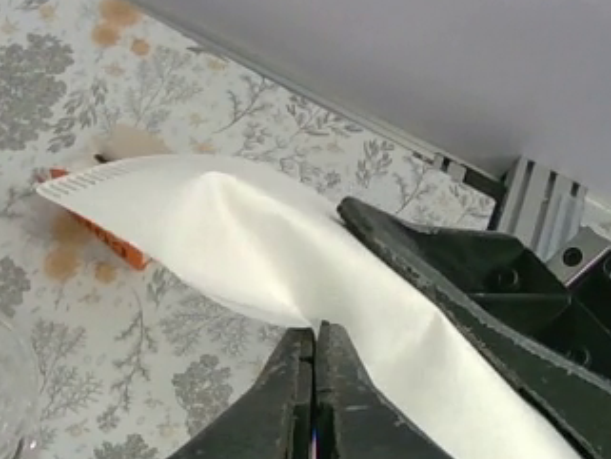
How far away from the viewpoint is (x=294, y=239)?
6.42 inches

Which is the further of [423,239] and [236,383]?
[236,383]

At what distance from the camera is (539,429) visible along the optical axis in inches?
6.34

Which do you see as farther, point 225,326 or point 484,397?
point 225,326

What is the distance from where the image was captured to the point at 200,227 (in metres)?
0.164

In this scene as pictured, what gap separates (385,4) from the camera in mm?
786

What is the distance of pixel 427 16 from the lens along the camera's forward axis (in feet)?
2.550

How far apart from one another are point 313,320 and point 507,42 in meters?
0.671

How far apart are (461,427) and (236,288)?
0.186ft

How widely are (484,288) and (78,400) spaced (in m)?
0.494

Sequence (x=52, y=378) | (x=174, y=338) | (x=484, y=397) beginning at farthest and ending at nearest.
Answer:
(x=174, y=338) → (x=52, y=378) → (x=484, y=397)

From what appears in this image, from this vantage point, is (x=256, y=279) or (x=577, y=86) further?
(x=577, y=86)

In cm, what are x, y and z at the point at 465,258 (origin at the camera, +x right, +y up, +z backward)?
(4.3, -0.8, -20.0)

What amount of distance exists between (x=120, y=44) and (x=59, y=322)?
0.329m

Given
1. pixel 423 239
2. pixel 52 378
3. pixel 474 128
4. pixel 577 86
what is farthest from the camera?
pixel 474 128

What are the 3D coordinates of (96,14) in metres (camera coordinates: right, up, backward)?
(-0.230, 0.236, -0.828)

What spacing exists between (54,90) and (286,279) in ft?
2.198

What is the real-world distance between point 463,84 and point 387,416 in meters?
0.771

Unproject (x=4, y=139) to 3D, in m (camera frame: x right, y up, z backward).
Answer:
(-0.289, 0.086, -0.723)

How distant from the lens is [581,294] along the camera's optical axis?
0.708ft

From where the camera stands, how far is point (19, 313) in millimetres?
643

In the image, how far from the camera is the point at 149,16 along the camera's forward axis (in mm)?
846

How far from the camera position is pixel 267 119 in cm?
81.6
